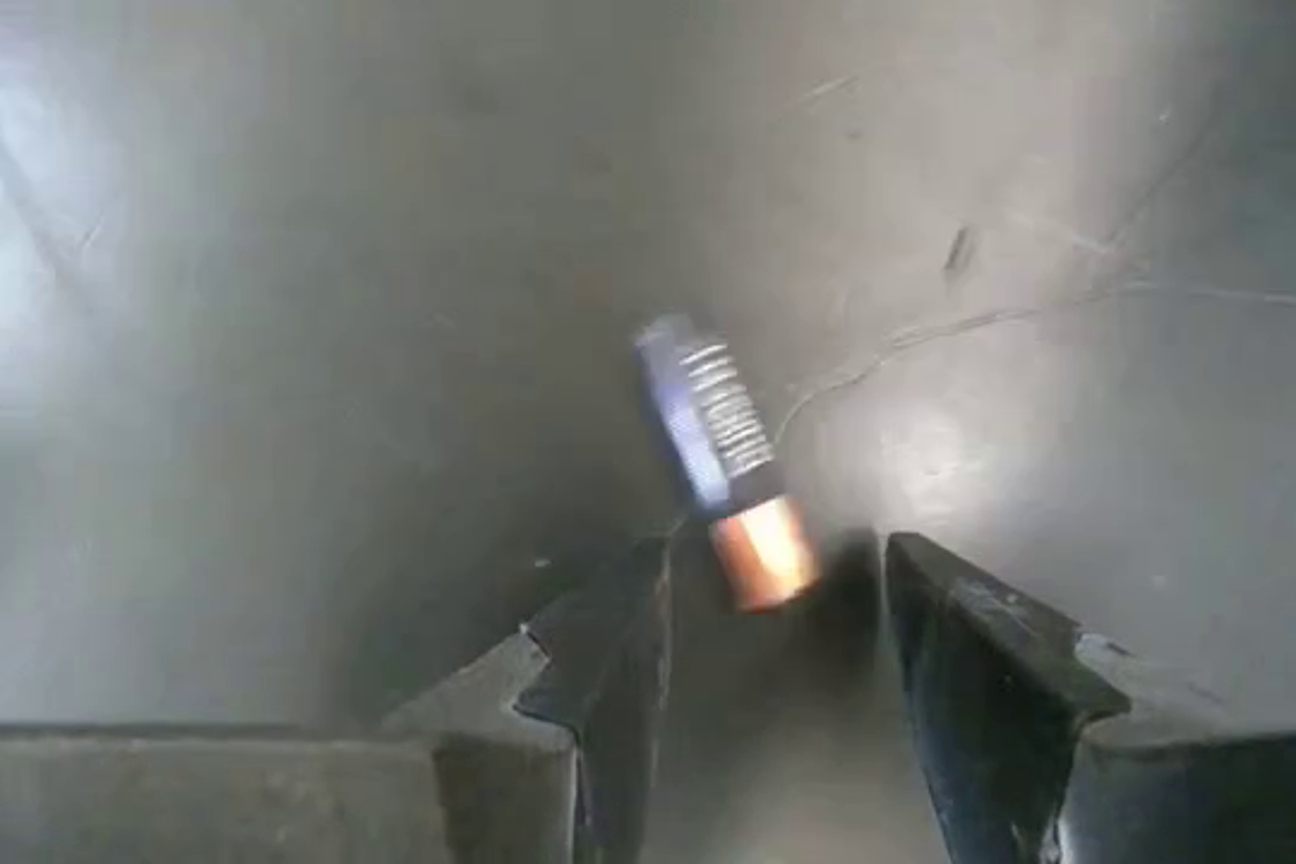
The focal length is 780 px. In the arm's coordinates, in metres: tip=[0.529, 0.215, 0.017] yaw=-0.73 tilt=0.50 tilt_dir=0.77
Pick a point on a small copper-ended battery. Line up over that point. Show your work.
Small copper-ended battery: at (702, 397)
Spot straight below the gripper: (772, 571)
Offset right in the picture ≈ -0.010 m
Offset up in the picture ≈ 0.025 m
Picture right, in the arm's axes = (cos(yaw), sin(yaw)) = (cos(-0.73), sin(-0.73)) = (0.745, -0.667)
Picture up, in the arm's axes = (-sin(yaw), cos(yaw)) = (0.667, 0.745)
Move = offset right × picture right + offset up × picture up = -0.010 × (0.745, -0.667) + 0.025 × (0.667, 0.745) = (0.009, 0.025) m
Target = tip + move = (0.529, 0.215) + (0.009, 0.025) = (0.538, 0.240) m
Distance to move = √(0.009² + 0.025²) = 0.027 m
Lined up already (within 0.02 m)? 0.027 ≥ 0.02, so no
